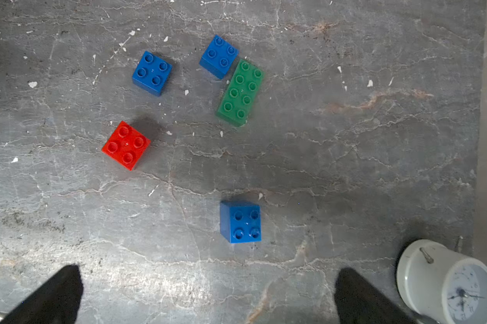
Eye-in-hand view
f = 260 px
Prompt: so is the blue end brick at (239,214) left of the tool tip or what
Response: no

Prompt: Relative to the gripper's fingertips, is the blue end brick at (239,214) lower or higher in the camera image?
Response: higher

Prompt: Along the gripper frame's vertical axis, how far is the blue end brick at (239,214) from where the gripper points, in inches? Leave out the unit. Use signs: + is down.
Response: 3.6

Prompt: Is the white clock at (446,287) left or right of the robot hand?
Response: right

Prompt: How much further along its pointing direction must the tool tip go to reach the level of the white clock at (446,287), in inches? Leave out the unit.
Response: 4.4

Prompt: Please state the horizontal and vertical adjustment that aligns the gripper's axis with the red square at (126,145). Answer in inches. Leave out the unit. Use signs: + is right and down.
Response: (-3.2, 1.2)

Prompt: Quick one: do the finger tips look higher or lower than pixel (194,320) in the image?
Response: higher

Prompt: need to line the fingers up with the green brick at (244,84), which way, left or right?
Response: right

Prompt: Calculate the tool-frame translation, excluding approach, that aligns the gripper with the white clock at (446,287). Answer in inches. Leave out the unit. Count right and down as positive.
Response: (9.5, 6.5)

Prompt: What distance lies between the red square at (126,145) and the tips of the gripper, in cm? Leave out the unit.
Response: 16.9

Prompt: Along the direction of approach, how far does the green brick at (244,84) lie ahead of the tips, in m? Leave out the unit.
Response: 0.219

